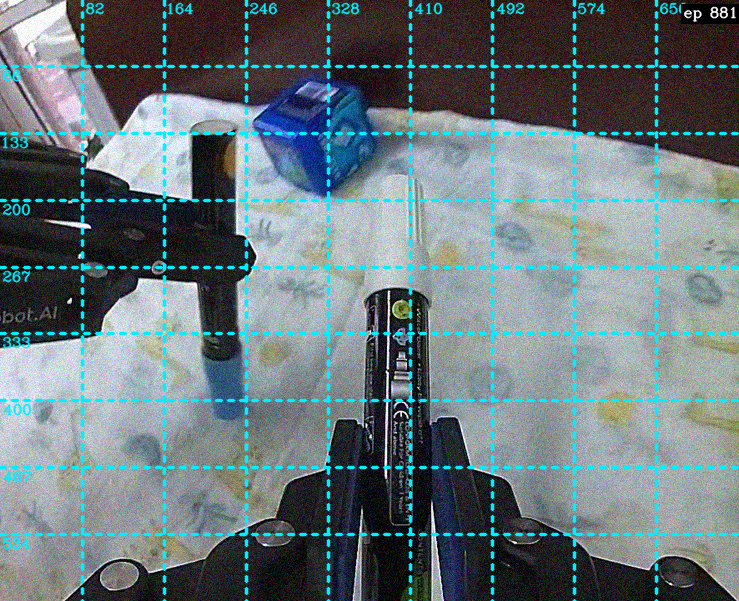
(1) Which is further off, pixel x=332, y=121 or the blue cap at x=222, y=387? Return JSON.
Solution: {"estimate": "pixel x=332, y=121"}
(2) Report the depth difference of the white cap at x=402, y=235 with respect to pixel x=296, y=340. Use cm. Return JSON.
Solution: {"estimate_cm": -9.7}
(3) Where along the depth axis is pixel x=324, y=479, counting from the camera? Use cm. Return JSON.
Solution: {"estimate_cm": 9.3}
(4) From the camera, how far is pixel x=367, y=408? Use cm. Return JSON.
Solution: {"estimate_cm": 12.0}
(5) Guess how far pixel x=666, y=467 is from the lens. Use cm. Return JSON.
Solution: {"estimate_cm": 16.1}
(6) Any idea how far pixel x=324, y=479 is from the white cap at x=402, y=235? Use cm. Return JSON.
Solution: {"estimate_cm": 7.2}
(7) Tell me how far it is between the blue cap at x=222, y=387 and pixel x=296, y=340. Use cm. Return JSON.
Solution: {"estimate_cm": 4.6}
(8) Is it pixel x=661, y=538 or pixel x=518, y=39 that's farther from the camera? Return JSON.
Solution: {"estimate": "pixel x=518, y=39"}
